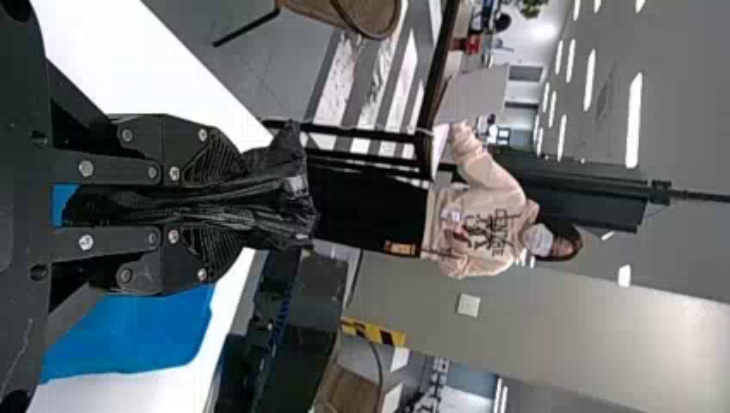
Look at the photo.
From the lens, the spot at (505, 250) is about 1.70 m away.
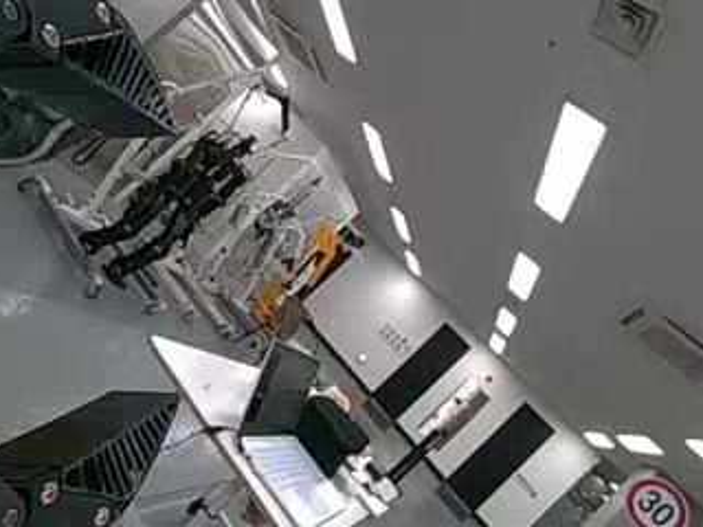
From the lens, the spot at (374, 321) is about 7.84 m away.
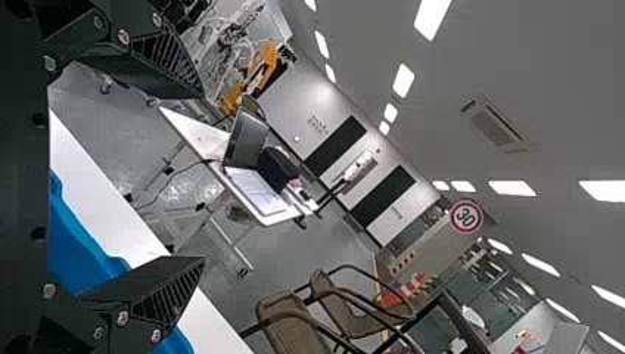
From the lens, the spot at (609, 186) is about 2.94 m away.
